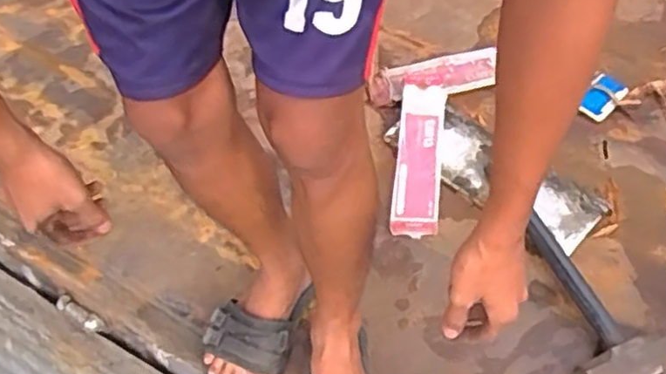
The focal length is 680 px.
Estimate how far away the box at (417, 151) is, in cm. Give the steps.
Endpoints: (425, 88), (412, 237)
Actual span ≈ 26.8 cm
Span in the image = √((425 - 412)² + (237 - 88)²) = 150 px
Depth = focal length · actual span / span in the image = 680 · 26.8 / 150 = 121.5 cm
